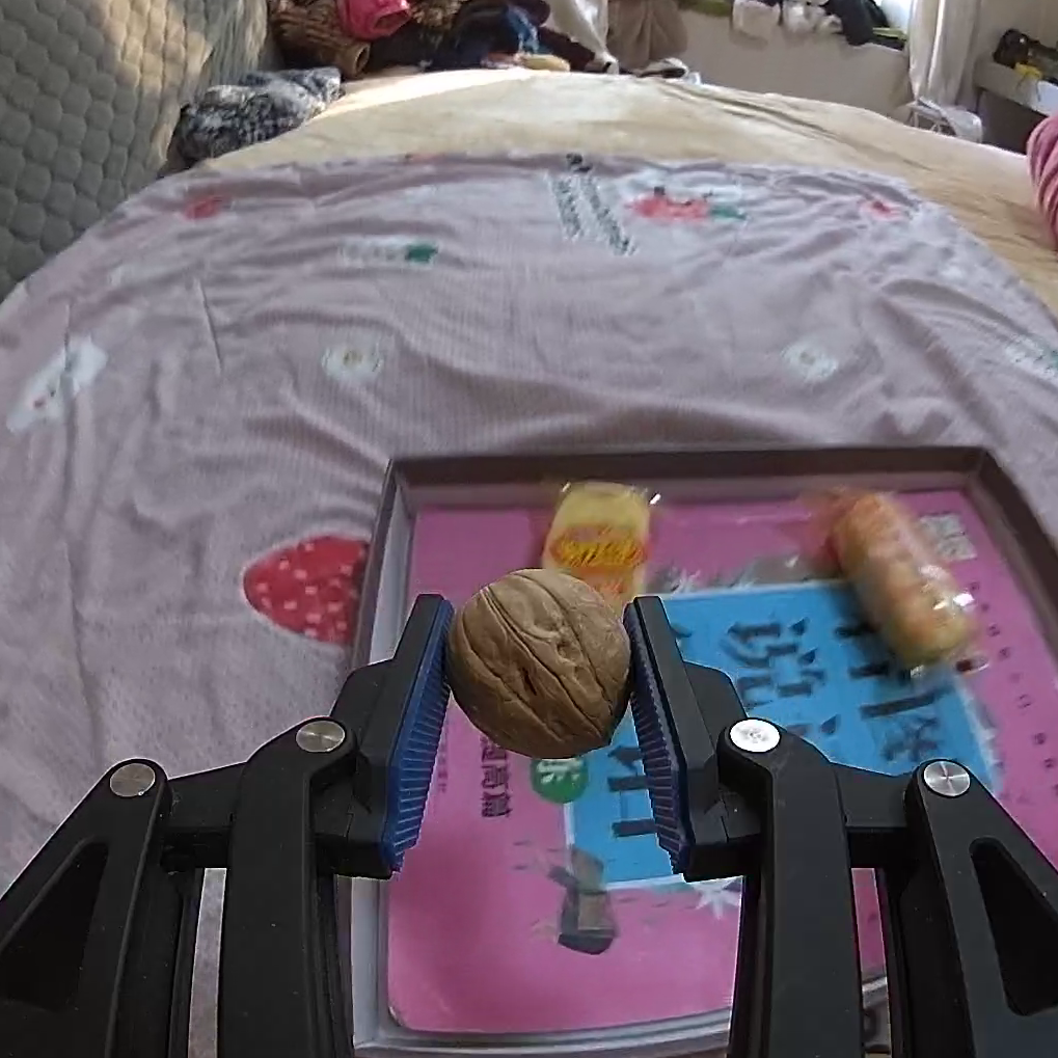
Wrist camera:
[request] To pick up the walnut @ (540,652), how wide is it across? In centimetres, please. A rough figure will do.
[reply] roughly 3 cm
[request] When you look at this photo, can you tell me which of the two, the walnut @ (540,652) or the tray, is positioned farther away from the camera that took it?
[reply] the tray
